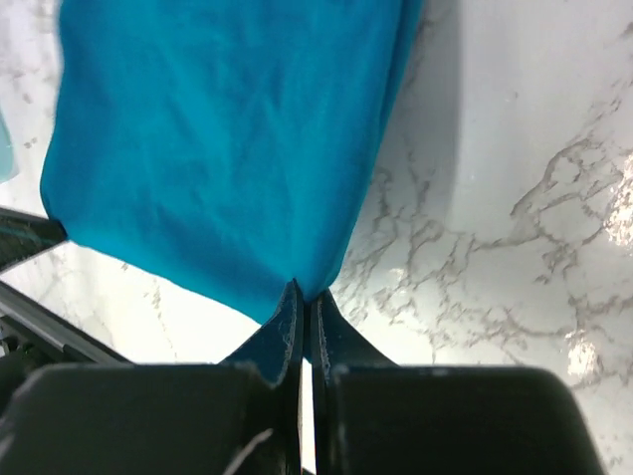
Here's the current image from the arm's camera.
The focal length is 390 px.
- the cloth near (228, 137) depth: 0.186 m.
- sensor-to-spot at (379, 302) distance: 0.183 m.
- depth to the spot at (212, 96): 0.186 m.
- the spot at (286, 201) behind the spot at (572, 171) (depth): 0.047 m.
